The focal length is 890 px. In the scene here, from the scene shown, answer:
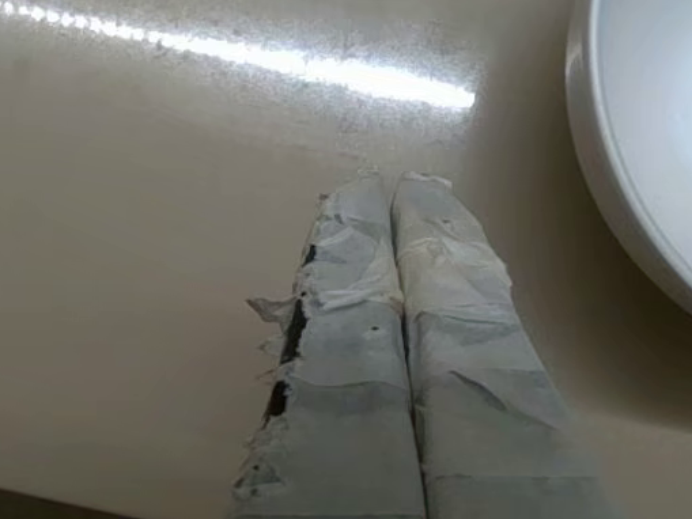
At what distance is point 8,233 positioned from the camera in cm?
20.6

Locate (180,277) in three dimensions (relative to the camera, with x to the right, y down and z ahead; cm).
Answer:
(-3.9, 0.4, 20.8)

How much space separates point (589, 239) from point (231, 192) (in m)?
0.086

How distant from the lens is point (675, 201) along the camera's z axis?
195 millimetres

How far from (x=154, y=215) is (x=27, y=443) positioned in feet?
0.201

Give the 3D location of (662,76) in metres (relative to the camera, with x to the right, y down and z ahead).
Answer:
(0.070, -0.041, 0.198)

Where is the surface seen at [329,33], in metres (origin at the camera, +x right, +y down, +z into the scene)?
(-0.004, -0.054, 0.212)

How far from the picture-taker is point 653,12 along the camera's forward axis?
0.635ft

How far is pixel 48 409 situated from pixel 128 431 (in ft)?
0.064

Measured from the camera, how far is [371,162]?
8.31 inches

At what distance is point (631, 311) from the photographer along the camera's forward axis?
0.212 m

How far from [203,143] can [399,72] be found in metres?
0.050

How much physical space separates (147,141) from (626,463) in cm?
13.7

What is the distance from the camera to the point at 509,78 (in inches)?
8.40

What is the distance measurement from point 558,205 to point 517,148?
17 mm

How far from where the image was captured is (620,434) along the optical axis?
212mm

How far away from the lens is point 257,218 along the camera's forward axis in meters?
0.209

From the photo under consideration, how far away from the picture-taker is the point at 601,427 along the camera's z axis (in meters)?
0.212
